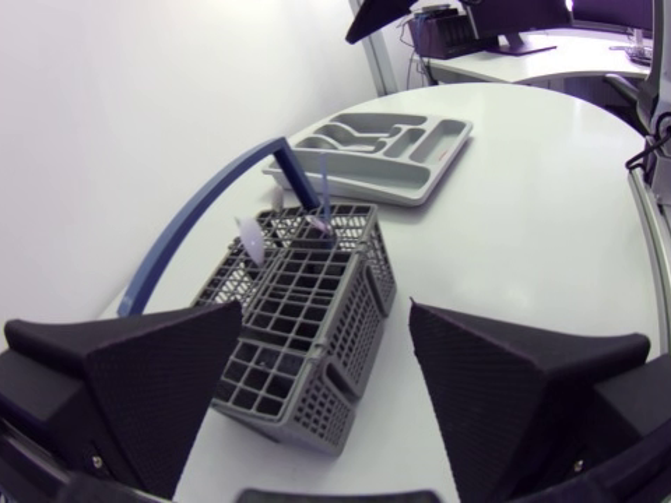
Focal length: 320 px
Depth-wise, point (489, 30) or point (501, 180): which comes first? -> point (501, 180)
Of point (139, 291) and point (352, 158), which has the smaller depth? -> point (139, 291)
Tell me the distance between point (139, 291) and point (489, 30). -> 55.5 inches
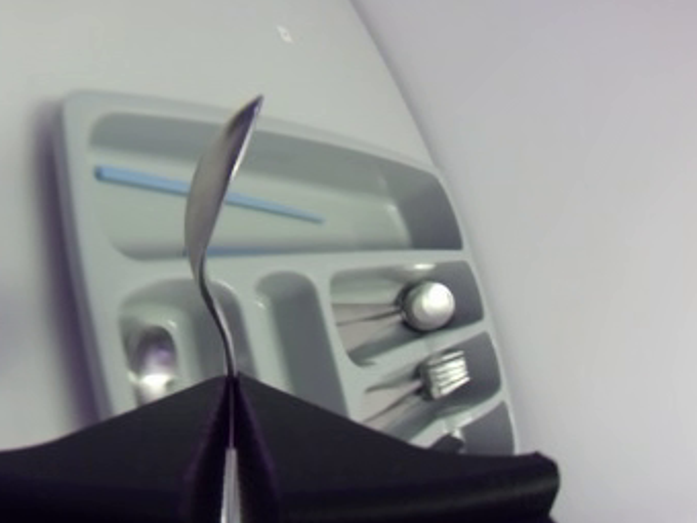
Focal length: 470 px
Depth-wise, point (439, 302) or point (534, 472): which comes first? -> point (534, 472)
Of point (177, 17) and point (228, 31), which has the smaller depth? -> point (177, 17)
Tell me the distance between point (177, 17) and point (534, 472). -> 14.0 inches
